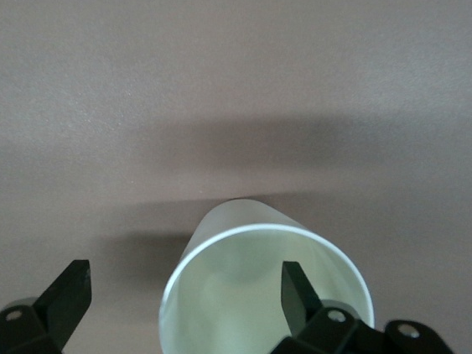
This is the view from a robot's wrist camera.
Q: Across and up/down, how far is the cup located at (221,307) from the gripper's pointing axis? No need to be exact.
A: right by 2 cm, down by 2 cm
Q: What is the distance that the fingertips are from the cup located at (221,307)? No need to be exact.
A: 3 cm
